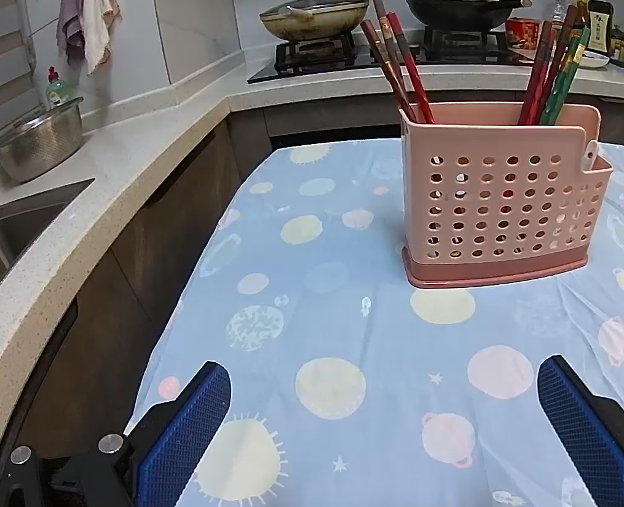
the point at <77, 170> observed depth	62.2cm
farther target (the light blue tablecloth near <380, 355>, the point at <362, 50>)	the point at <362, 50>
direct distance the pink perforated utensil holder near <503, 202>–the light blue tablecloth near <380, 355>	15.0cm
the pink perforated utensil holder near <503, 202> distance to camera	26.0cm
